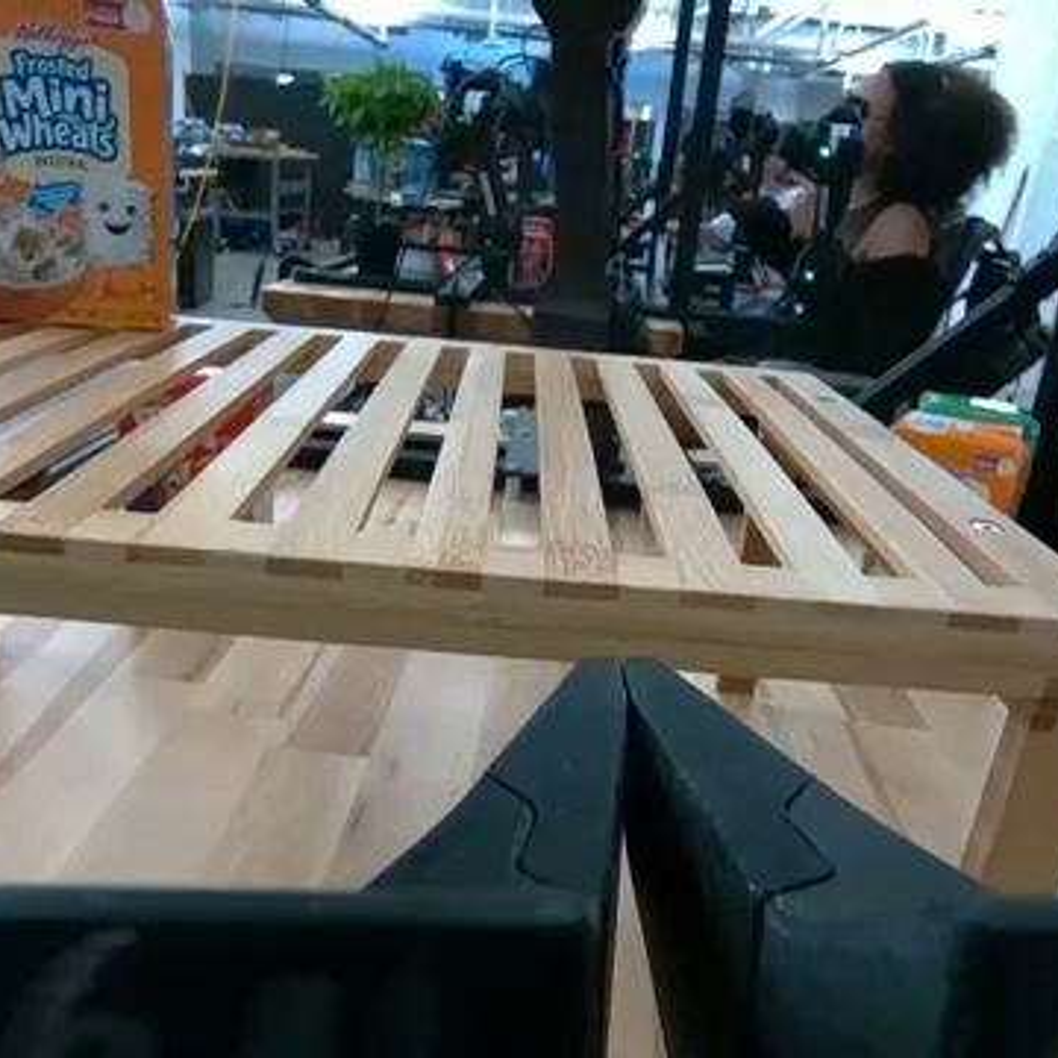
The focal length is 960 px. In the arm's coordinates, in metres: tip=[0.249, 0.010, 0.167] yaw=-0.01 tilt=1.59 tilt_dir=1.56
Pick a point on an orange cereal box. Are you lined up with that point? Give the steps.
Orange cereal box: pixel (54, 60)
Where the gripper would land if lowered straight down: below the picture
Error right in the picture ≈ -0.167 m
Error up in the picture ≈ 0.221 m
Picture right, in the arm's axes = (cos(yaw), sin(yaw)) = (cos(-0.01), sin(-0.01)) = (1.000, -0.010)
Picture up, in the arm's axes = (-sin(yaw), cos(yaw)) = (0.010, 1.000)
Move = error right * picture right + error up * picture up = -0.167 * (1.000, -0.010) + 0.221 * (0.010, 1.000) = (-0.165, 0.223) m
New position = tip + move = (0.249, 0.010) + (-0.165, 0.223) = (0.084, 0.233) m
Length of the move = sqrt((-0.165)^2 + 0.223^2) = 0.277 m
Lined up (within 0.02 m)? 0.277 >= 0.02, so no
